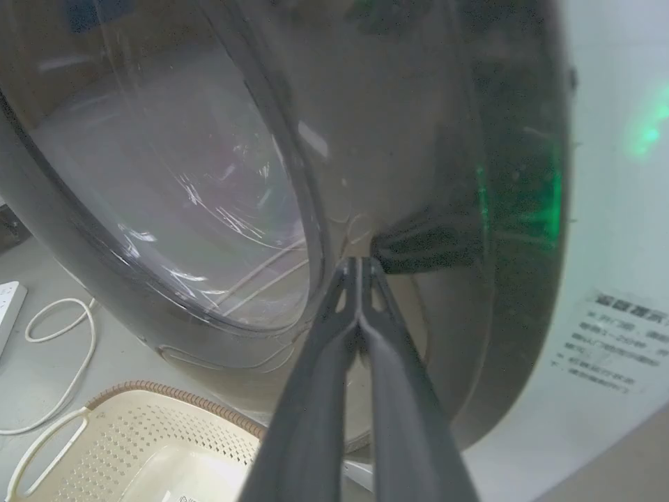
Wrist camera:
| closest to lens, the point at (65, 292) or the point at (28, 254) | The point at (65, 292) |
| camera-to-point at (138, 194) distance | 337 millimeters |
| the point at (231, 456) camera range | 508 millimeters |
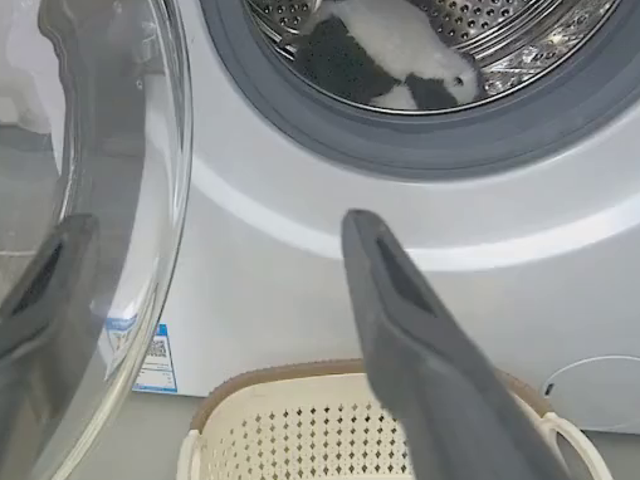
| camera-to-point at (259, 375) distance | 543 millimeters |
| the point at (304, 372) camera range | 556 millimeters |
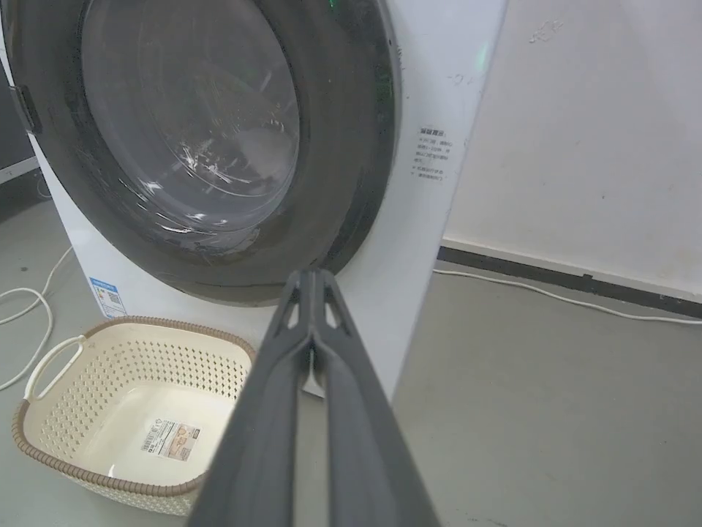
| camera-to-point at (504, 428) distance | 649 millimeters |
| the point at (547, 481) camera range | 583 millimeters |
